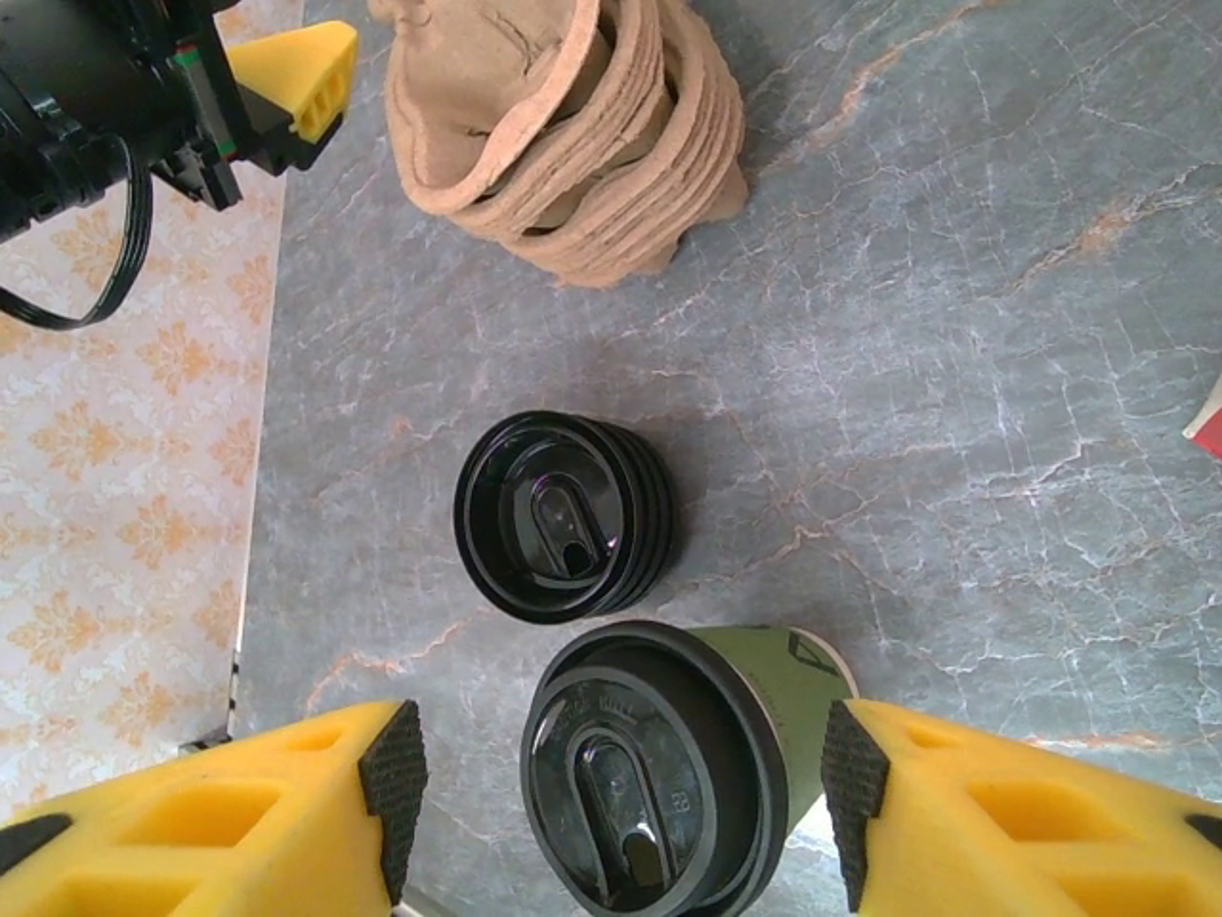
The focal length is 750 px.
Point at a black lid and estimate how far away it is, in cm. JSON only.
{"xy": [562, 501], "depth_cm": 32.7}
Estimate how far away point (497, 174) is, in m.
0.24
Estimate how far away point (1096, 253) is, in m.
0.25
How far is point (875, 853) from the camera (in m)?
0.08
